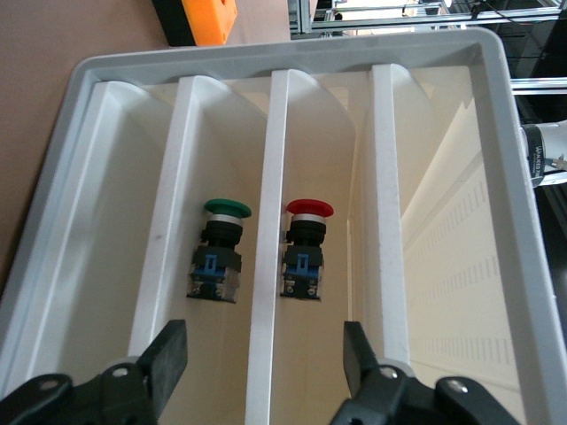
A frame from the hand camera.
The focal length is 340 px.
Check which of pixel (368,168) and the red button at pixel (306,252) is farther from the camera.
The red button at pixel (306,252).
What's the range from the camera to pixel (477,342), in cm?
Roughly 22.2 cm.
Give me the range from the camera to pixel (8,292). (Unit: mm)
Roughly 198 mm.
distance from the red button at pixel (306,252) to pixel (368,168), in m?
Roughly 0.081 m.
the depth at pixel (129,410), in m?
Roughly 0.088 m.
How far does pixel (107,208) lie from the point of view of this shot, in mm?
Roughly 254 mm.
